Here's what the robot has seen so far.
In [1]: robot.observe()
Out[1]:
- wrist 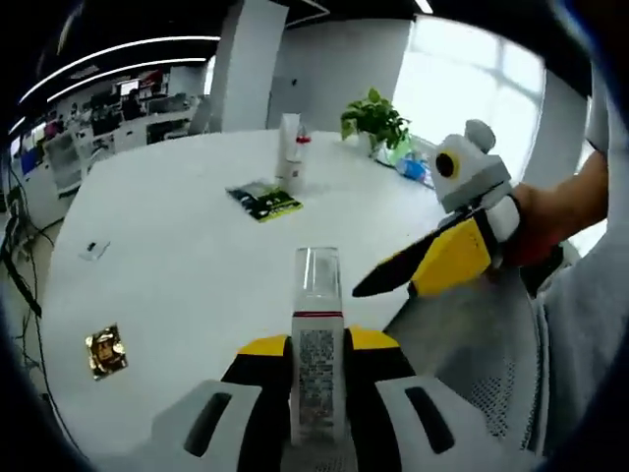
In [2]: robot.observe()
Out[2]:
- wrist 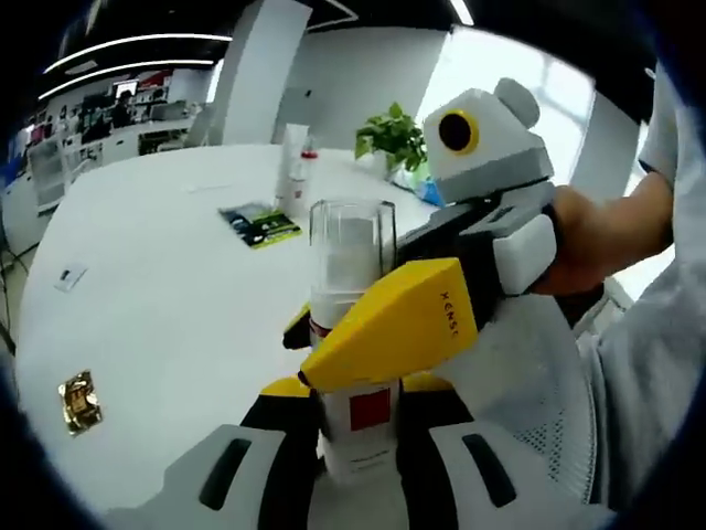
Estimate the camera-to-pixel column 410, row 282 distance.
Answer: 57 mm
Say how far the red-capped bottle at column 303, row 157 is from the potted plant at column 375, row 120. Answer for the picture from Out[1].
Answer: 726 mm
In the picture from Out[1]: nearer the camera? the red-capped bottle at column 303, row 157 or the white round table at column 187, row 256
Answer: the white round table
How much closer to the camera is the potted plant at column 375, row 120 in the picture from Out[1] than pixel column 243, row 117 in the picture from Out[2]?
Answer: 1194 mm
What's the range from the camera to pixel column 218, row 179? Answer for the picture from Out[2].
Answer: 531 mm
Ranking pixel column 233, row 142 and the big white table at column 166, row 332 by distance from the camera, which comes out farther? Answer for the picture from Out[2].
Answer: pixel column 233, row 142
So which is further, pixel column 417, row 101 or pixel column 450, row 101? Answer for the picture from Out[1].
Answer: pixel column 417, row 101
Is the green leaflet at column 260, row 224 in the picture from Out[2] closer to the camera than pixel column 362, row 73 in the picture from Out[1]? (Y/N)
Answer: Y
